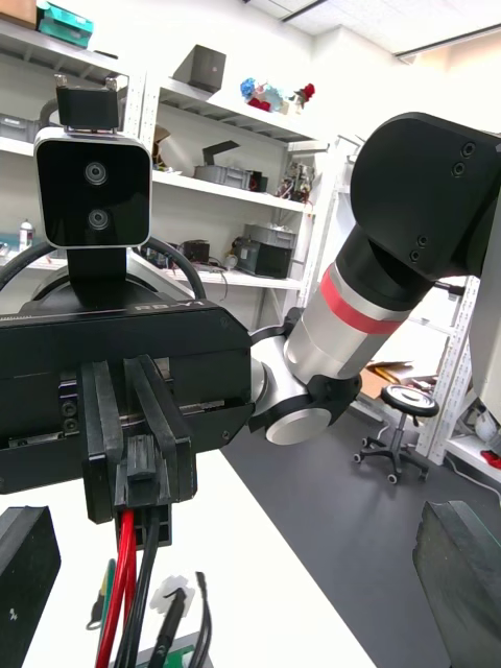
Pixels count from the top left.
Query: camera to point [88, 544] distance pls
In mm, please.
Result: 641 millimetres.
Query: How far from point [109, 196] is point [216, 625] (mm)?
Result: 600 millimetres.
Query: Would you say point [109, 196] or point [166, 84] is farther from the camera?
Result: Point [166, 84].
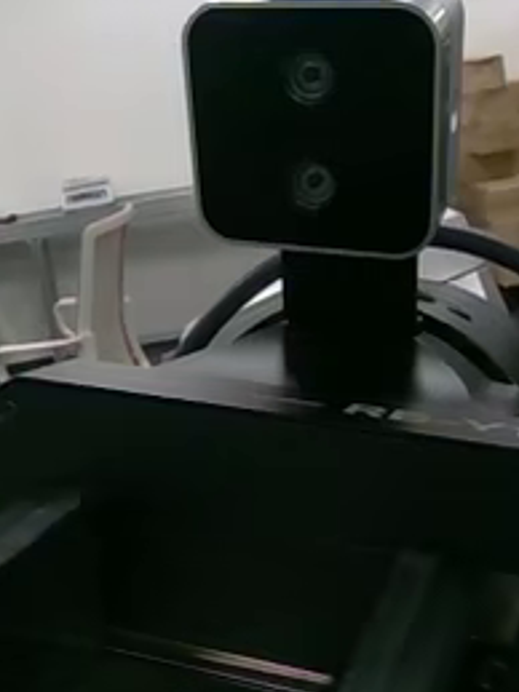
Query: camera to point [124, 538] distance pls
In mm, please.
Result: 182 millimetres.
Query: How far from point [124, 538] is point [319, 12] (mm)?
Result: 93 millimetres.
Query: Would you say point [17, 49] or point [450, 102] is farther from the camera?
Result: Point [17, 49].
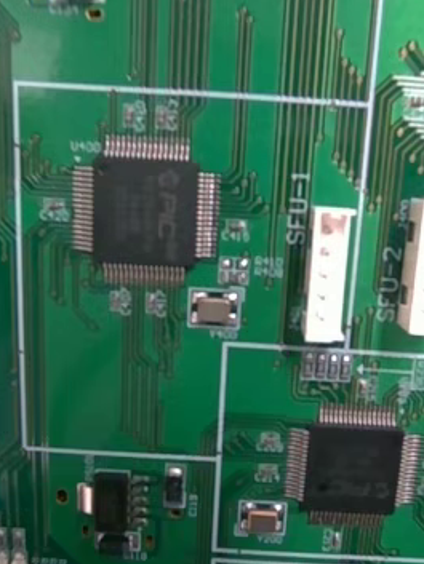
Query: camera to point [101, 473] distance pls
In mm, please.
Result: 65 millimetres.
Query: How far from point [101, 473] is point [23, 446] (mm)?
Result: 9 millimetres.
